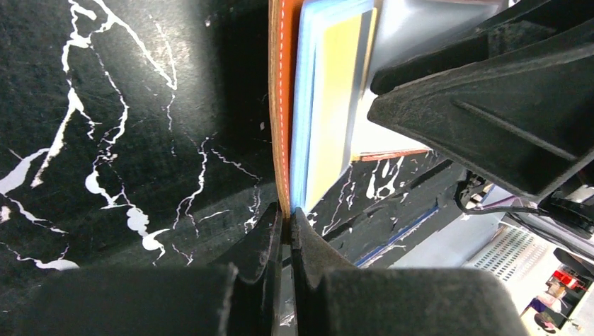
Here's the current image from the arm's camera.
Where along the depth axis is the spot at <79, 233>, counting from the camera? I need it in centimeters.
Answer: The range from the camera to the spot at <79, 233> is 11.9 centimeters.
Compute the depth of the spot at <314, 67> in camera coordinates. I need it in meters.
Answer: The spot at <314, 67> lies at roughly 0.107 meters from the camera.
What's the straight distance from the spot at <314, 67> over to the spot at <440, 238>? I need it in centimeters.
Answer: As the crow flies, the spot at <314, 67> to the spot at <440, 238> is 43.2 centimeters.
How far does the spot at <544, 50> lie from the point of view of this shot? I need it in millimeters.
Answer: The camera sees the spot at <544, 50> at a depth of 106 millimeters.
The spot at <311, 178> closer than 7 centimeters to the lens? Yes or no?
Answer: No.
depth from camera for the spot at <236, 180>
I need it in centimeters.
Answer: The distance from the camera to the spot at <236, 180> is 15.6 centimeters.
